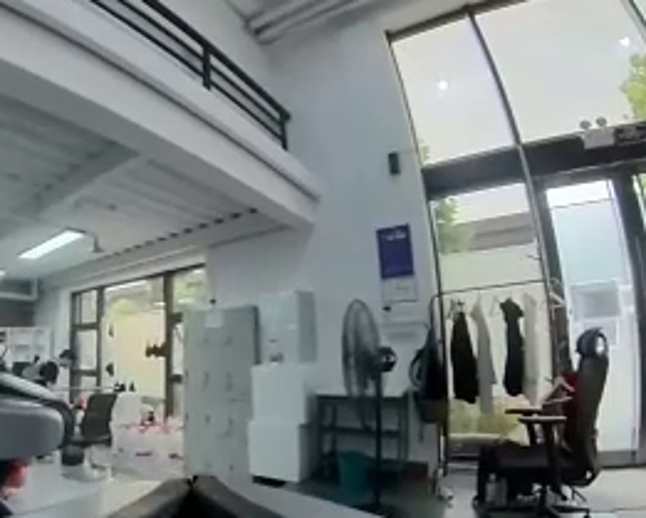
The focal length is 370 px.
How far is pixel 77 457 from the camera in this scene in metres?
3.047

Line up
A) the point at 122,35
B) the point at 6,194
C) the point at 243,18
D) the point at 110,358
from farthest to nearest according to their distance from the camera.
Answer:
1. the point at 110,358
2. the point at 243,18
3. the point at 6,194
4. the point at 122,35

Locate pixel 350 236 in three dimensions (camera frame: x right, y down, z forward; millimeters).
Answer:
(254, -206, 3599)

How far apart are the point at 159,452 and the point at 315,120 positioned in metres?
3.963

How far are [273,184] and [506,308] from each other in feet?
6.757

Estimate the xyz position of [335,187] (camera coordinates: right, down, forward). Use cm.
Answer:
(13.2, -69.5, 374.8)

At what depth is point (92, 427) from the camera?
3.059 metres

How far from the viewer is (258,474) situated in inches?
115.17

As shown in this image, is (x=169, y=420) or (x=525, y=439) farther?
(x=169, y=420)

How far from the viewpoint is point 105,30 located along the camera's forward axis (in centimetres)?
163.1

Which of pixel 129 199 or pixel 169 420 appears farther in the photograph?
pixel 169 420

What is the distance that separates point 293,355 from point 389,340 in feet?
2.746

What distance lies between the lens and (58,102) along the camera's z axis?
151.8 centimetres

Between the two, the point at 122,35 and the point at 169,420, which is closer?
the point at 122,35

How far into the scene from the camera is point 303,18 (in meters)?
3.944

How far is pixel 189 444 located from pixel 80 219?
263.3cm

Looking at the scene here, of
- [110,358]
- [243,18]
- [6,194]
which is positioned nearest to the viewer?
[6,194]

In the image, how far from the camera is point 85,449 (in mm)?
3263

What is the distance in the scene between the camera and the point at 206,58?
2.838 m

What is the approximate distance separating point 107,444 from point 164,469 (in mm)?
745

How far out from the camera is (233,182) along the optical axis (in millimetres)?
2699

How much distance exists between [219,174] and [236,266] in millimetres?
1573

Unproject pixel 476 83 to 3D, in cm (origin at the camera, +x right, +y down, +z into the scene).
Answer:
(159.7, -172.5, 374.9)
